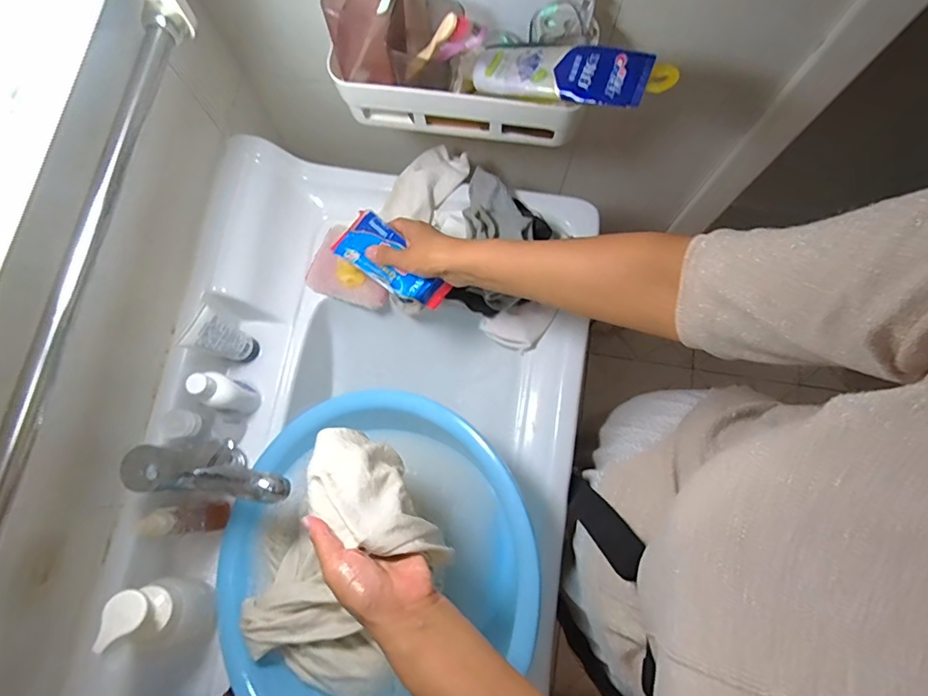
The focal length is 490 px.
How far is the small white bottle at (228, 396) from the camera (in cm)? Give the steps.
Edge pixels: (186, 379), (258, 407)
True size ≈ 9.1 cm
Size in the image = √((258 - 186)² + (407 - 379)²) = 77 px
Depth = focal length × true size / size in the image = 490 × 9.1 / 77 = 57.9 cm
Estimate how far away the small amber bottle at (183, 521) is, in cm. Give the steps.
Edge pixels: (137, 523), (229, 513)
True size ≈ 9.9 cm
Size in the image = √((229 - 137)² + (523 - 513)²) = 93 px
Depth = focal length × true size / size in the image = 490 × 9.9 / 93 = 52.2 cm
